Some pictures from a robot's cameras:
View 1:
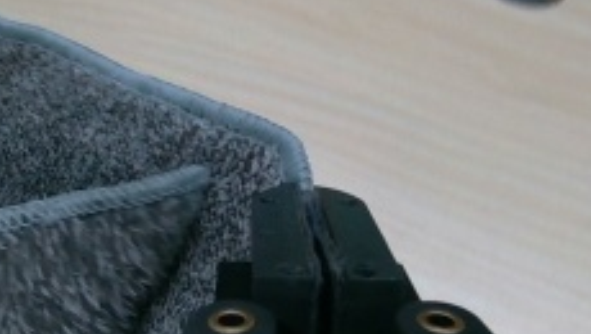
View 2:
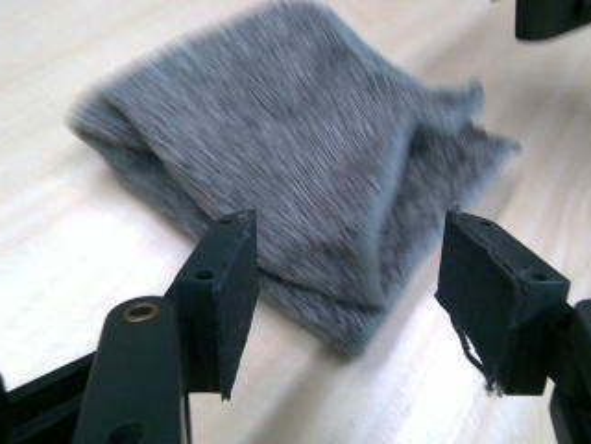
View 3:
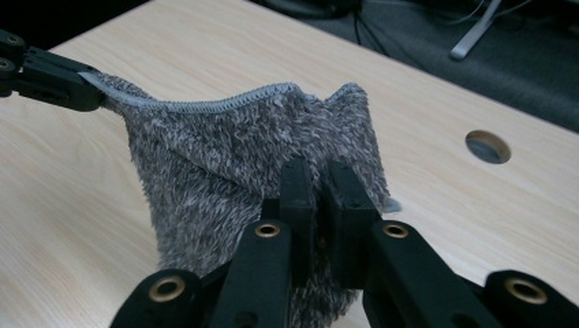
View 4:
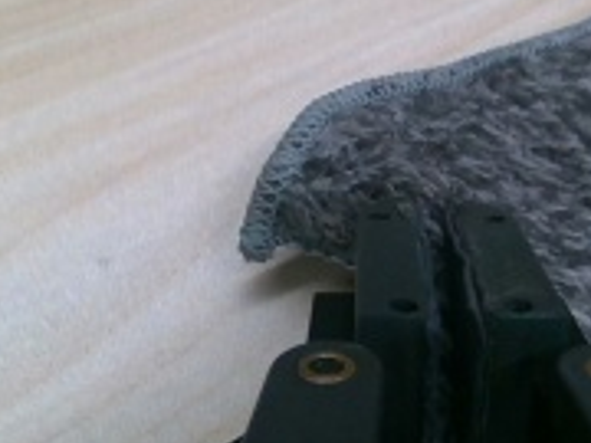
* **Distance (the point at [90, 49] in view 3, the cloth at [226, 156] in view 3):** 42.0 cm
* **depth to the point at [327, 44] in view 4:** 14.7 cm
